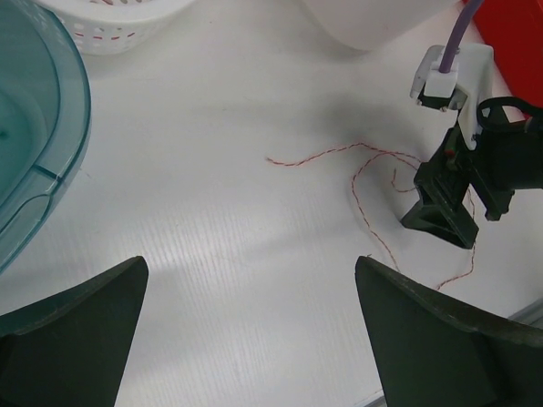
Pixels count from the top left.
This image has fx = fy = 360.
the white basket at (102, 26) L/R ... left
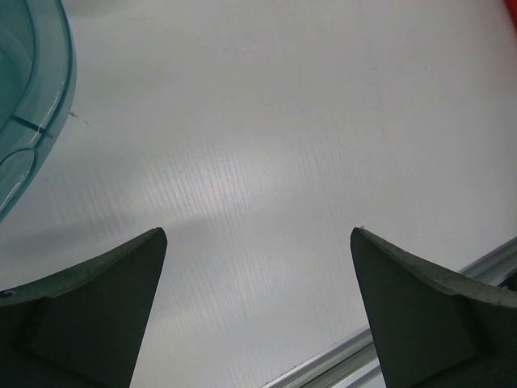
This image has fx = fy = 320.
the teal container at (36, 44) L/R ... left
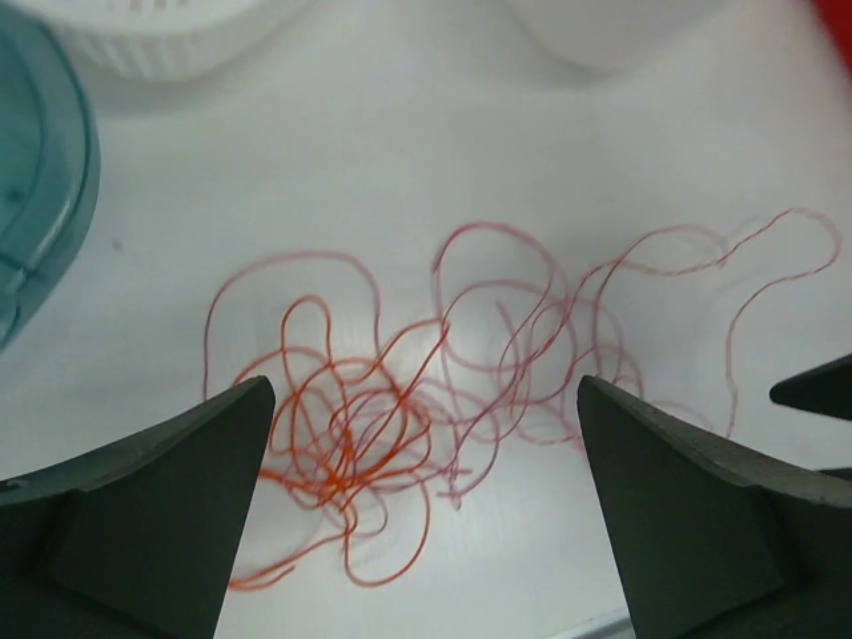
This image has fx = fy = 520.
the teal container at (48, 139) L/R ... left
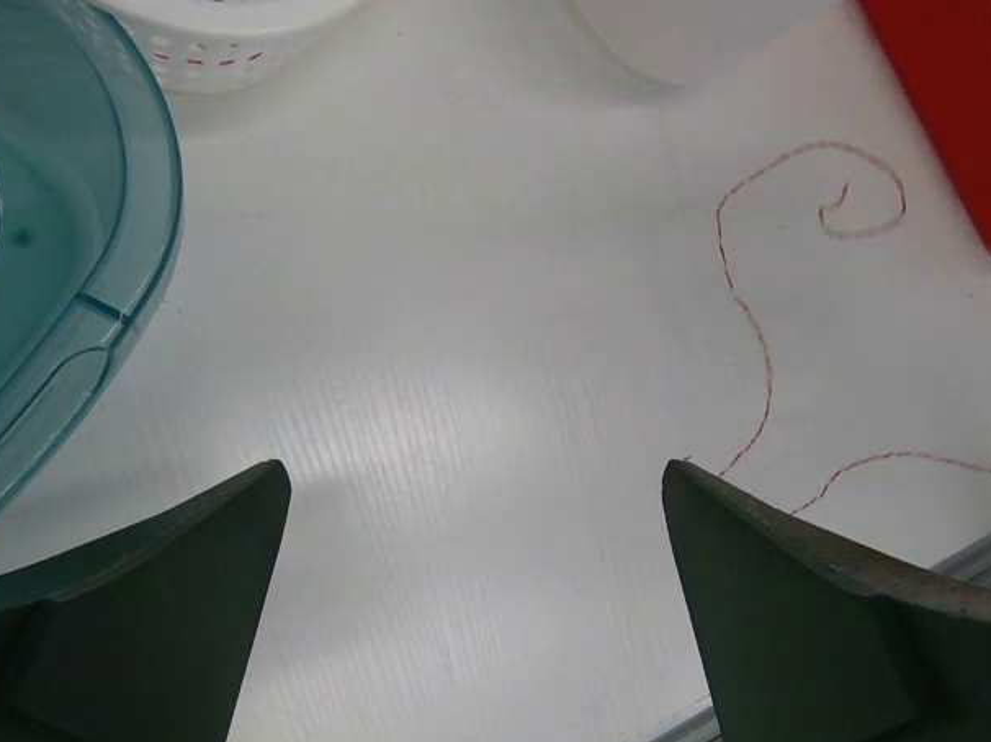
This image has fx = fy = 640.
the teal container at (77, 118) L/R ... left
